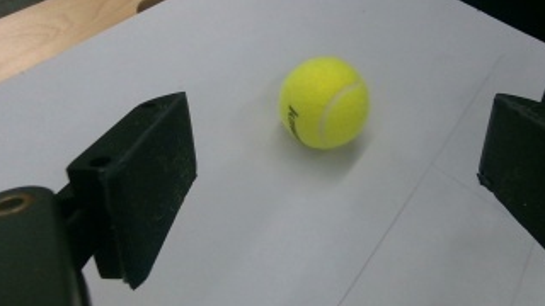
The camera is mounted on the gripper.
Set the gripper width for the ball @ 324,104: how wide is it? 6.2 cm
